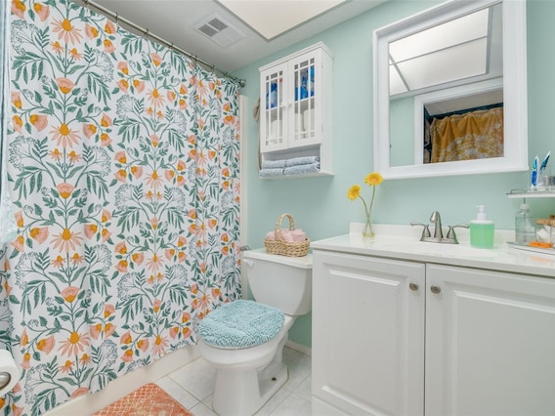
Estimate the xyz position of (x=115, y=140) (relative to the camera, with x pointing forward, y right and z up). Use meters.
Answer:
(1.40, -0.86, 0.36)

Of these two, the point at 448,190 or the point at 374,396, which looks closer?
the point at 374,396

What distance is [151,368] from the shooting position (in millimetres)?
1559

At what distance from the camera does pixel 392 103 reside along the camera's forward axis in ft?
4.51

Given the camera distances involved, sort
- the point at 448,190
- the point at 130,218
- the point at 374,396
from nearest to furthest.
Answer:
1. the point at 374,396
2. the point at 448,190
3. the point at 130,218

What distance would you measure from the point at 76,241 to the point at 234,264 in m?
1.04

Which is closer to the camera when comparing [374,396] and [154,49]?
[374,396]

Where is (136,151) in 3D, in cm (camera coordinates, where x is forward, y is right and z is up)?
(148, -80, 32)

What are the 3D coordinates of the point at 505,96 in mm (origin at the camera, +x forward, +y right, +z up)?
(1055, 1000, 489)

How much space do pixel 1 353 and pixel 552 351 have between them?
5.01 feet

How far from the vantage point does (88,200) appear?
1304 mm

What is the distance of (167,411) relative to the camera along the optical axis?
1.33 m

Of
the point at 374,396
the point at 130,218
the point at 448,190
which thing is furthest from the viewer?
the point at 130,218

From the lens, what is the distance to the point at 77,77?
1.29 meters

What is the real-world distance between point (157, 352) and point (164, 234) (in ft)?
2.30

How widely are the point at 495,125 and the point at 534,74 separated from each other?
24 cm

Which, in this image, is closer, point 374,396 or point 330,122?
point 374,396

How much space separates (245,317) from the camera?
4.38ft

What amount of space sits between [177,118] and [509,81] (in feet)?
5.78

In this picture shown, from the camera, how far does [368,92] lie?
1.48m

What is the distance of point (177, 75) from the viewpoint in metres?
1.67

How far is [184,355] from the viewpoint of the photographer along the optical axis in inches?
67.7

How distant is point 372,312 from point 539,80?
1215 mm
